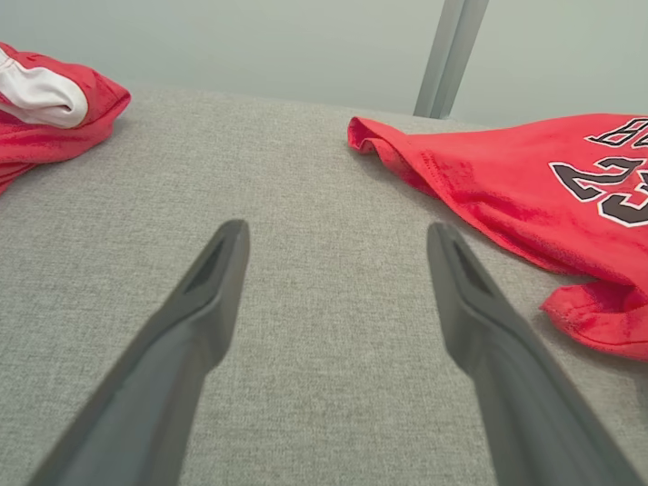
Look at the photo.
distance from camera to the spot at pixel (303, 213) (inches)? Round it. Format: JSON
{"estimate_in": 11}
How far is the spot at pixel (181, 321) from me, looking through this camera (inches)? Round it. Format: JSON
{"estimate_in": 3}
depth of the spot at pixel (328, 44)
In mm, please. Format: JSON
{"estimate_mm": 689}
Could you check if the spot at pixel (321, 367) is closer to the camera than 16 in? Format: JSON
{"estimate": true}
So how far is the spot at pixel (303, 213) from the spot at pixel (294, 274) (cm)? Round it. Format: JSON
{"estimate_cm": 5}
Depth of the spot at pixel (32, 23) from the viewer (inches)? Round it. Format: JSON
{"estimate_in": 25}
